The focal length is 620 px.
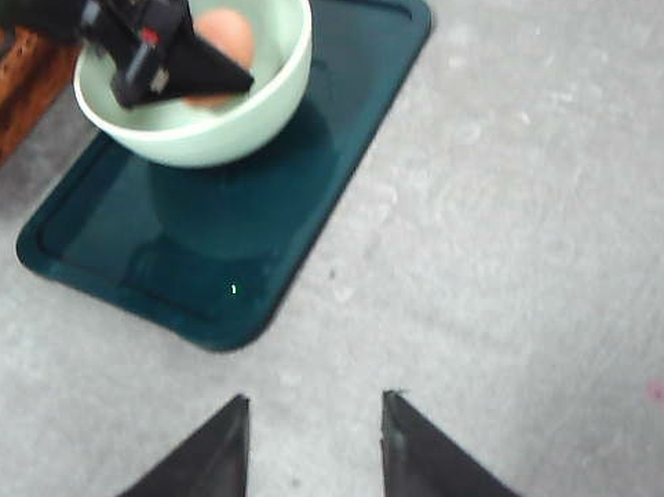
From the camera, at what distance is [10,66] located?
0.35m

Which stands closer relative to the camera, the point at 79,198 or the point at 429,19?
the point at 79,198

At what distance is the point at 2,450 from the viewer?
30.0 centimetres

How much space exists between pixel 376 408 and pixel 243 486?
0.597ft

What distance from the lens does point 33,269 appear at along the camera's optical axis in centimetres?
34.3

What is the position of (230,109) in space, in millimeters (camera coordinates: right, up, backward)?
(-59, 81, -362)

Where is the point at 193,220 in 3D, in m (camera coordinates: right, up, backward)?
(-0.078, 0.016, -0.350)

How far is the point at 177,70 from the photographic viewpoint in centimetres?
31.2

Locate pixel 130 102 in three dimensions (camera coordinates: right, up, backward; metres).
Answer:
(-0.100, 0.072, -0.309)

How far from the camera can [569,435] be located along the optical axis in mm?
271

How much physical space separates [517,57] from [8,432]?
1.153 feet

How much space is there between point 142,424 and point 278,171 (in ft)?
0.51

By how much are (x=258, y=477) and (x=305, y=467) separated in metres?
0.02

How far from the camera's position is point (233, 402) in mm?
119

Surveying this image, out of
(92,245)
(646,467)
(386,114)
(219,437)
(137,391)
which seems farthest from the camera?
(386,114)

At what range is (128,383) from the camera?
309 mm

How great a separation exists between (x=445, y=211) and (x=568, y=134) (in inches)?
3.27

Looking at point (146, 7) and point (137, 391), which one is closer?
point (146, 7)

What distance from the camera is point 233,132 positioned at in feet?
1.00

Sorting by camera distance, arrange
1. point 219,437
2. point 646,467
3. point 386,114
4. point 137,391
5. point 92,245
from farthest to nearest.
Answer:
1. point 386,114
2. point 92,245
3. point 137,391
4. point 646,467
5. point 219,437

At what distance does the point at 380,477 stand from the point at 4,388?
197 millimetres

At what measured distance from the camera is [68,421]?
0.30 metres

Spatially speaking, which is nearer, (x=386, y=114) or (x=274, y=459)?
(x=274, y=459)
